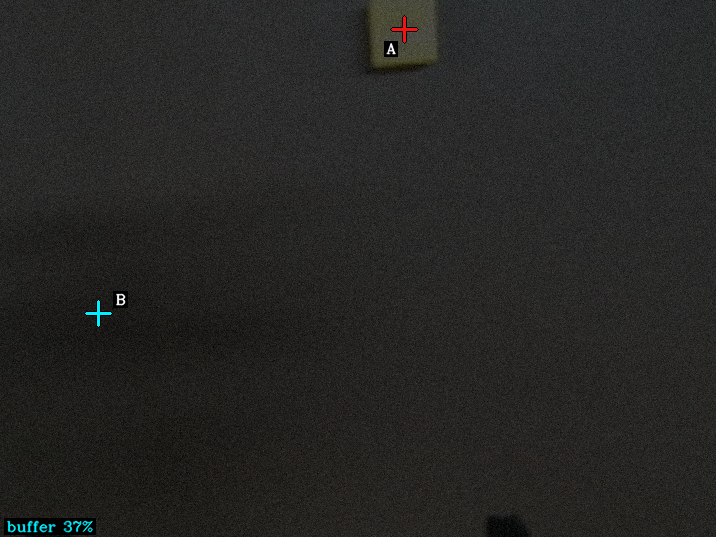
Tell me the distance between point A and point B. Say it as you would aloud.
Thirty-seven centimetres.
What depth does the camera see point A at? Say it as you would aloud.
Fifty-six centimetres.
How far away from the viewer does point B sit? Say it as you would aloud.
Sixty-four centimetres.
